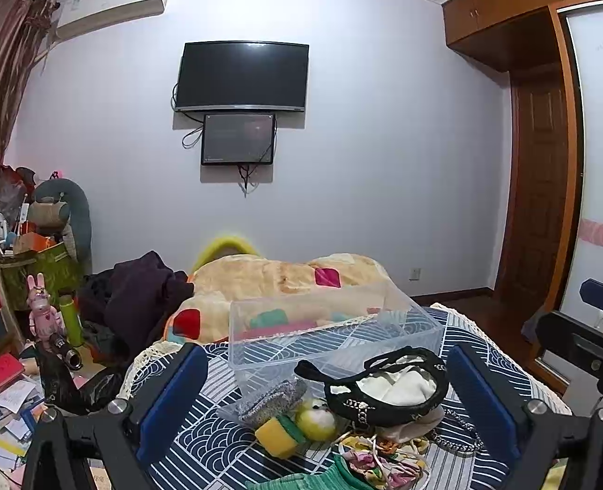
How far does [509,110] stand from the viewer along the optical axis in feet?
5.883

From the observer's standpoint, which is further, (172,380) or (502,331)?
(502,331)

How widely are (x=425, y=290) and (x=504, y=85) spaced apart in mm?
1980

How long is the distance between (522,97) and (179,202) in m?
2.677

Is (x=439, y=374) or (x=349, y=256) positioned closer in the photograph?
(x=439, y=374)

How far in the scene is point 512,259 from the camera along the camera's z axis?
1.898 metres

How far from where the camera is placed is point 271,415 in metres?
0.242

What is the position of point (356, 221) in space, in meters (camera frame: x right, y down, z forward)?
(0.342, -0.149, 1.781)

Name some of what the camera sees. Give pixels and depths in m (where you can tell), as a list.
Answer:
- floral cloth mask (384,467): 0.184 m
- small yellow-green plush (316,422): 0.238 m
- beige patchwork blanket (281,280): 0.884 m
- clear plastic box (328,331)
- blue patterned cloth (215,434): 0.258 m

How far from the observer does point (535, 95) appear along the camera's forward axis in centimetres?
147.2

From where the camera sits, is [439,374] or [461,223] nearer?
[439,374]

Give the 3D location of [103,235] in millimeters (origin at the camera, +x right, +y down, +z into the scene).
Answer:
(-1214, -80, 1451)

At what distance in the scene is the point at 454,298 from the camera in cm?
210.5

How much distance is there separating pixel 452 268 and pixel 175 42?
8.275 ft

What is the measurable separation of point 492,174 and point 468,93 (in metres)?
0.695

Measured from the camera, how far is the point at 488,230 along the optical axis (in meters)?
2.040

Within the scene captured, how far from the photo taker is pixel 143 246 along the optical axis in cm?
153.3

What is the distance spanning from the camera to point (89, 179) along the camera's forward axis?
1357 mm
